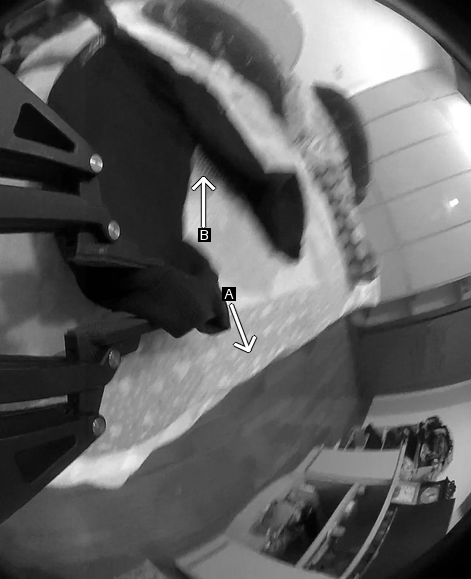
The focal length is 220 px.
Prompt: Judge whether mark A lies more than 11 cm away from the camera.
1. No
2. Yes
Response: 2. Yes

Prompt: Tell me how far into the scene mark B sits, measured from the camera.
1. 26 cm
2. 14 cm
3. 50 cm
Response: 1. 26 cm

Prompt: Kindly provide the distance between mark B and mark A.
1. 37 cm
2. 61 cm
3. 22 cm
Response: 3. 22 cm

